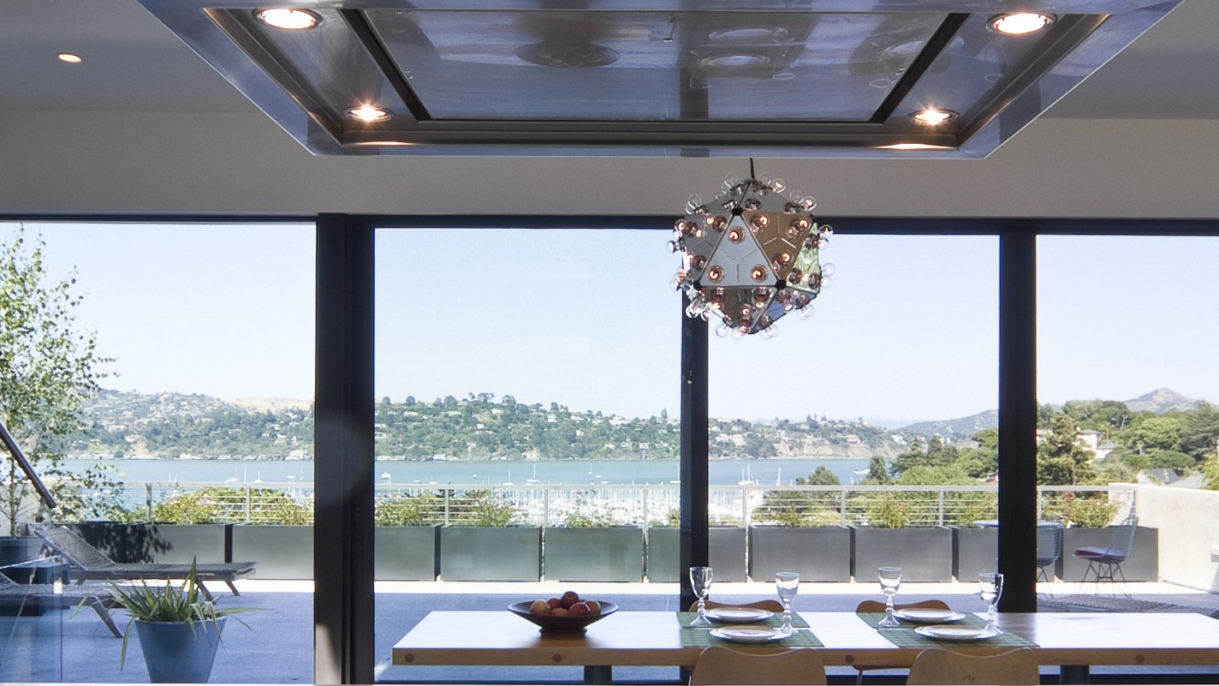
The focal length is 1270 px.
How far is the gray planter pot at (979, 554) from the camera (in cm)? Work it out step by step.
Edge pixels: (976, 525), (976, 581)
Actual span ≈ 25.7 cm
Span in the image = 581 − 525 = 56 px
Distance = focal length × actual span / span in the image = 1270 × 25.7 / 56 = 582.8 cm
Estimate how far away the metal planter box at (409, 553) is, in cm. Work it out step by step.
Edge pixels: (374, 553), (437, 553)
Actual span ≈ 28.7 cm
Span in the image = 437 − 374 = 63 px
Distance = focal length × actual span / span in the image = 1270 × 28.7 / 63 = 578.6 cm
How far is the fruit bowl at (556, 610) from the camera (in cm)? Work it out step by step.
Edge pixels: (508, 610), (616, 610)
Actual span ≈ 34.0 cm
Span in the image = 616 − 508 = 108 px
Distance = focal length × actual span / span in the image = 1270 × 34.0 / 108 = 399.8 cm
